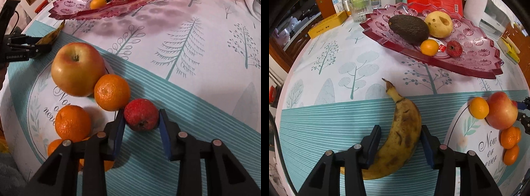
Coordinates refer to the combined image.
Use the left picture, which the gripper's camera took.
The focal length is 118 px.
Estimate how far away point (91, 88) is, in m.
0.118
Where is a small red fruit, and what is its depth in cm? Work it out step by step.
Location: (141, 115)
Endpoints: (124, 116), (159, 113)
Size in the image = √((159 − 124)² + (116 − 113)²) = 35 px
Real size ≈ 3.3 cm
Distance from the camera = focal length × real size / size in the image = 118 × 3.3 / 35 = 11.1 cm
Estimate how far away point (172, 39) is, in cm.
16.7
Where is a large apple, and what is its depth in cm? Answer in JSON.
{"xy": [77, 68], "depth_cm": 10.2}
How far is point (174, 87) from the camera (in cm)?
13.8
